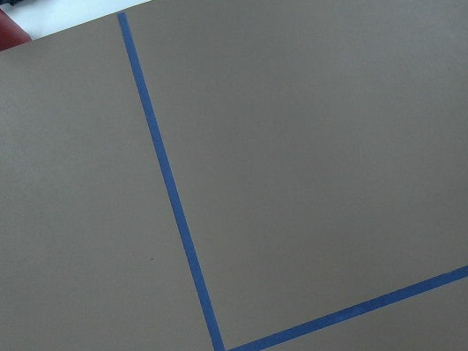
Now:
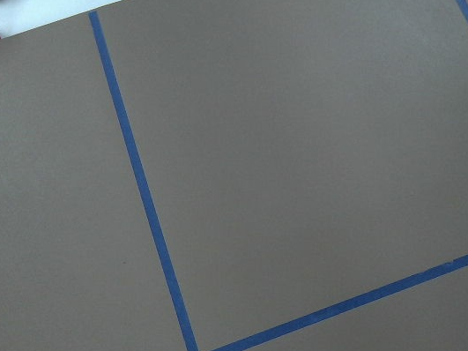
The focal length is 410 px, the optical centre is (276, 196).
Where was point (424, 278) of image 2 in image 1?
[451, 278]
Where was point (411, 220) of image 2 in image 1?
[438, 219]
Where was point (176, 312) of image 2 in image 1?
[202, 309]
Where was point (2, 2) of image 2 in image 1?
[33, 4]
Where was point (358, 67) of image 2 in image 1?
[384, 65]
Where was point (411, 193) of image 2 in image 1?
[438, 192]
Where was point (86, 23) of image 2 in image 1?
[115, 23]
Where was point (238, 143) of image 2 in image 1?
[263, 141]
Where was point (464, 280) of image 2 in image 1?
out of view
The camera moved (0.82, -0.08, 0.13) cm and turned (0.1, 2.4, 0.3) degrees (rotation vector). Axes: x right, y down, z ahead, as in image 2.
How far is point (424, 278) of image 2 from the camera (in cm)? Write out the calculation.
Match in image 1: (451, 278)
Lens distortion: small
With the camera's turn undone = (451, 278) rotated by (-0.1, -2.4, -0.3) degrees = (432, 277)
Shift in x = 432 - 424 = 8 px, too small to triangulate
Estimated depth ~ 40.2 cm
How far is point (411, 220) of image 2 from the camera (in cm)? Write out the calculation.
Match in image 1: (438, 219)
Lens distortion: small
With the camera's turn undone = (438, 219) rotated by (-0.1, -2.4, -0.3) degrees = (419, 219)
Shift in x = 419 - 411 = 8 px, too small to triangulate
Estimated depth ~ 41.5 cm
